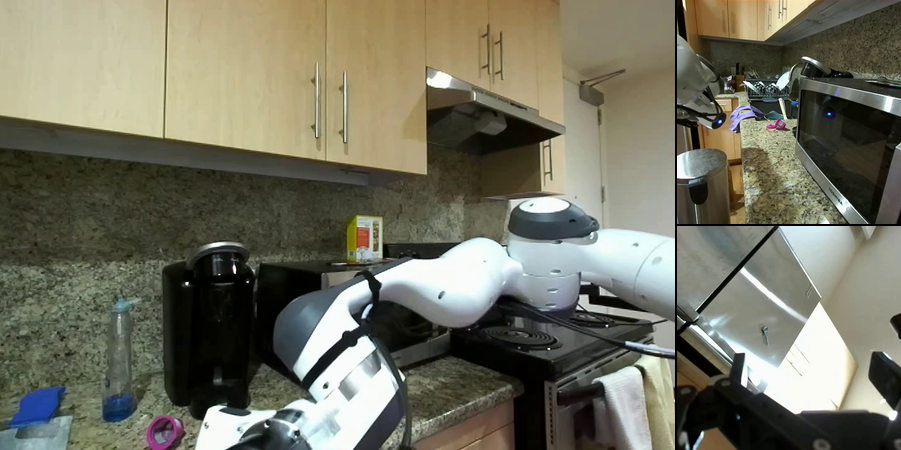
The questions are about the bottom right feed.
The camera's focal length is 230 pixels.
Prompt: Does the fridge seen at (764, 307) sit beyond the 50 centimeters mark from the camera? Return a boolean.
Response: True

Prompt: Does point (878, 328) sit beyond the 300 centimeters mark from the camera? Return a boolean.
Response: False

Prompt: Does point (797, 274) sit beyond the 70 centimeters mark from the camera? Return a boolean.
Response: True

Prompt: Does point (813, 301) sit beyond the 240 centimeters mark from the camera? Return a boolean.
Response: False

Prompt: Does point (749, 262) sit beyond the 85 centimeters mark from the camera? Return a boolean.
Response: True

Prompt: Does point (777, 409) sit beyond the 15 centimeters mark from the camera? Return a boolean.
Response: False

